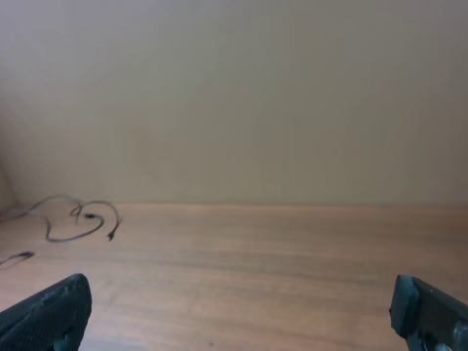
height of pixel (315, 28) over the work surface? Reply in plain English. It's 333 mm up.
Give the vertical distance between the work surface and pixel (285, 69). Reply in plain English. Its height is 273 mm.
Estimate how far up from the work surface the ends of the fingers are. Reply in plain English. The tips are 238 mm up.
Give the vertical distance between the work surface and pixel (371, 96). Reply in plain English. It's 209 mm up.
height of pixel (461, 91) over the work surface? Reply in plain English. Its height is 202 mm.
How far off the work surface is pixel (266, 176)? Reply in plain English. Its height is 62 mm.
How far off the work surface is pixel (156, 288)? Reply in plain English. It's 0 mm up.
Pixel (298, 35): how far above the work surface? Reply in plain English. It's 326 mm up.
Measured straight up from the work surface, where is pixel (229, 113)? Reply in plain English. Its height is 203 mm.
